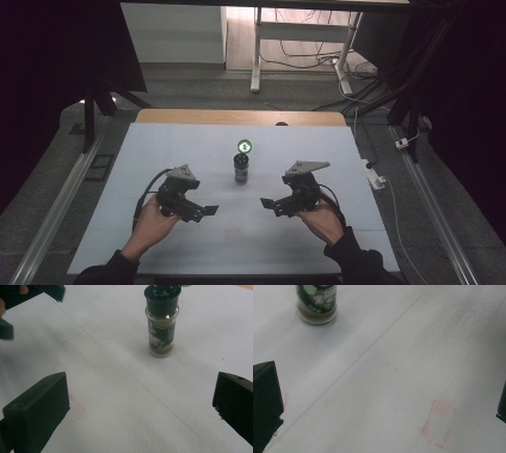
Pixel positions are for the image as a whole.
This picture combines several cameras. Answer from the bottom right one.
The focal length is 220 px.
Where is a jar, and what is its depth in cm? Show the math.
Pixel: (315, 296)
Opposite edges: (298, 297), (336, 297)
Span in the image = 336 - 298 = 38 px
Real span: about 3.4 cm
Distance from the camera = focal length * real span / span in the image = 220 * 3.4 / 38 = 19.7 cm
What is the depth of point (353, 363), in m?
0.218
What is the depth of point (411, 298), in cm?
27.7
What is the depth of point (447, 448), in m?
0.201
